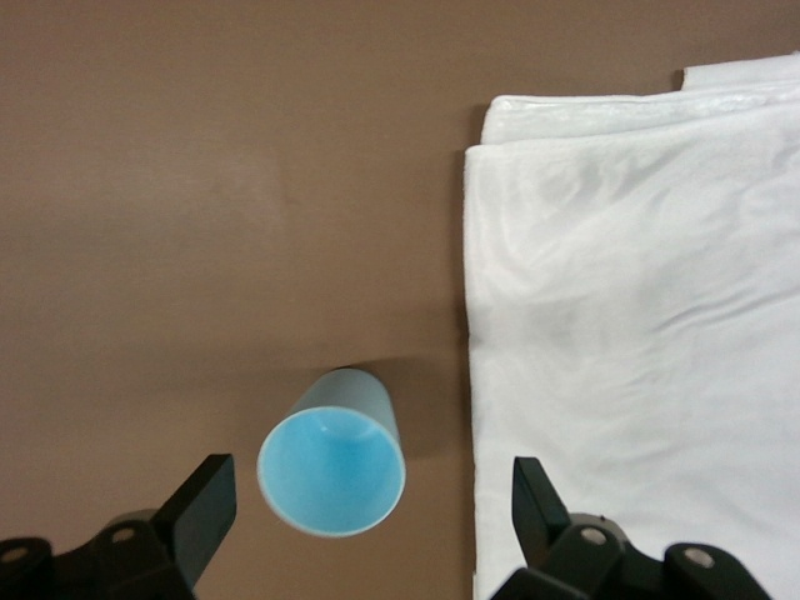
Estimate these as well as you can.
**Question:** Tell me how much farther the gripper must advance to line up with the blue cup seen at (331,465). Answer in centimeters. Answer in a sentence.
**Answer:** In the gripper's forward direction, the gap from the tips to the blue cup seen at (331,465) measures 14.4cm.

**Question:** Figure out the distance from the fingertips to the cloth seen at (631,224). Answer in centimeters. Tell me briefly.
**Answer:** The cloth seen at (631,224) lies roughly 22.8cm from the fingertips.

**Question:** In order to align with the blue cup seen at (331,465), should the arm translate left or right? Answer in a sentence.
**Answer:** For alignment with the blue cup seen at (331,465), the direction of travel is left.

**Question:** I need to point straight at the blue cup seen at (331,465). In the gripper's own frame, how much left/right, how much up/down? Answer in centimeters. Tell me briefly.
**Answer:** You'd move 3.7cm to the left and 5.4cm down.

